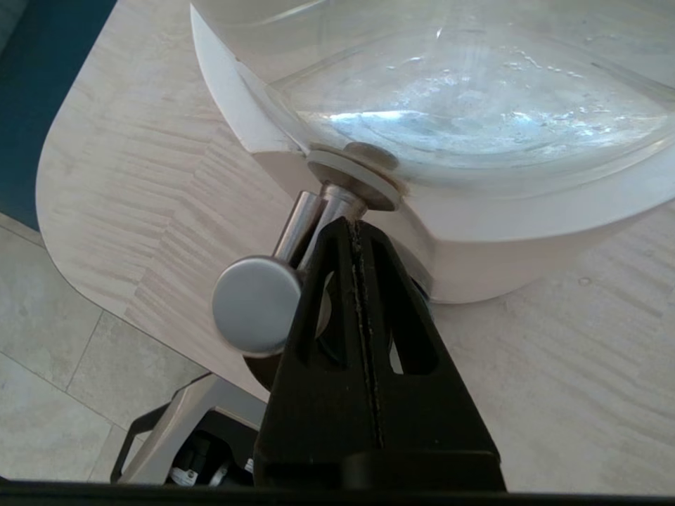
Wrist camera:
1. By what amount is the spot at pixel (4, 58) deeper than the spot at pixel (268, 147)? Report lengths in cm.
~73.1 centimeters.
2. Is the distance from the camera to the spot at pixel (219, 408) smaller than the distance from the camera to the tap located at (258, 306)? (Y/N)
N.
3. how far away is the spot at pixel (268, 147) from the tap located at (258, 306)
Report lengths in cm.
~5.9 centimeters.
